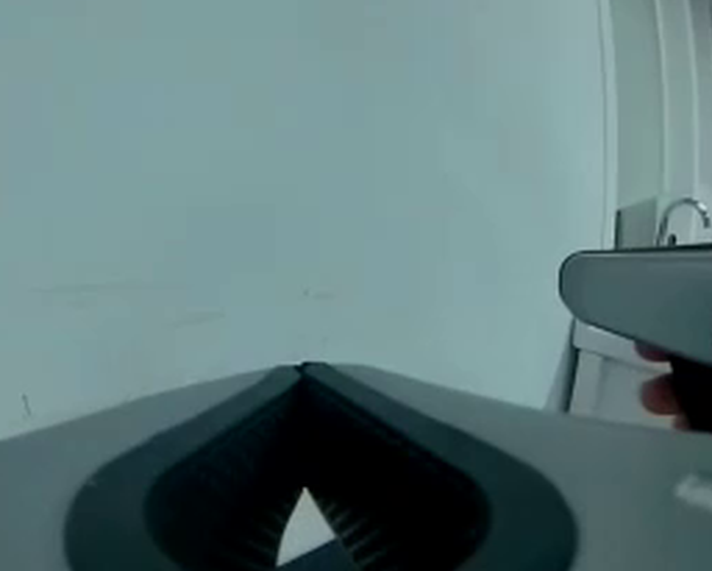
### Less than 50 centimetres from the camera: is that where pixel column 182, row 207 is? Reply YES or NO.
YES

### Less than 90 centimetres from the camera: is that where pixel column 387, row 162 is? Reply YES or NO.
YES

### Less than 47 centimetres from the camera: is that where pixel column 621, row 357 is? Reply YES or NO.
NO

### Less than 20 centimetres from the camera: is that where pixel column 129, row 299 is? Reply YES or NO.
NO

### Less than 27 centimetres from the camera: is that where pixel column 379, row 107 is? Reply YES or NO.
NO

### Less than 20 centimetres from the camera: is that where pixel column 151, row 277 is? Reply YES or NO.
NO

